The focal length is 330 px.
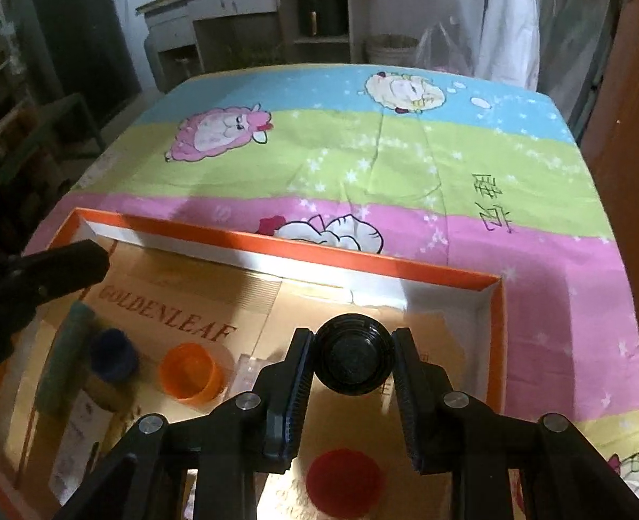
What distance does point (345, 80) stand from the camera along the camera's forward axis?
1.102 ft

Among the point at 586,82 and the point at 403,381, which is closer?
the point at 403,381

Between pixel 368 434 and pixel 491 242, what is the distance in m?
0.134

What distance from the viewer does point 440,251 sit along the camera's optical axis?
0.184 meters

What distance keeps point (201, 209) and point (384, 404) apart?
18.2 cm

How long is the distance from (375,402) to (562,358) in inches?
4.05

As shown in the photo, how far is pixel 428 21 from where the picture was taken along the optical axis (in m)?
1.322

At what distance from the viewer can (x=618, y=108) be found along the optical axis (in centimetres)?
45.2

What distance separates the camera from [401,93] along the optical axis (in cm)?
30.8

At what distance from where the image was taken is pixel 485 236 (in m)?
0.187

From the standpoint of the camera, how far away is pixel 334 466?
111 millimetres

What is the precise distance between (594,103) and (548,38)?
0.544 meters

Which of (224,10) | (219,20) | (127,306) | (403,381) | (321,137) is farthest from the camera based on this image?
(219,20)

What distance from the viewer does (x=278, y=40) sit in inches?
54.79

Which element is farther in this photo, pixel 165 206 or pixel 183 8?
pixel 183 8

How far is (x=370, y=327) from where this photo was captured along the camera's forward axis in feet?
0.379

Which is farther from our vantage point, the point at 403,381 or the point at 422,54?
the point at 422,54

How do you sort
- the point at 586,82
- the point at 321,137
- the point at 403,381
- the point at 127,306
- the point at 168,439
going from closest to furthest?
the point at 168,439 → the point at 403,381 → the point at 127,306 → the point at 321,137 → the point at 586,82

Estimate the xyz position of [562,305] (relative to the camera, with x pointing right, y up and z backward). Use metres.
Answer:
(0.139, -0.027, -0.151)

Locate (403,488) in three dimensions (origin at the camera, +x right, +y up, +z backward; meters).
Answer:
(0.032, -0.095, -0.110)

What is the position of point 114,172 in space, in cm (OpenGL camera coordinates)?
(-22.0, 9.0, -29.4)

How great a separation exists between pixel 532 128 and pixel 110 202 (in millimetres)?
413

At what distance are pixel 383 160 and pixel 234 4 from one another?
1473 mm
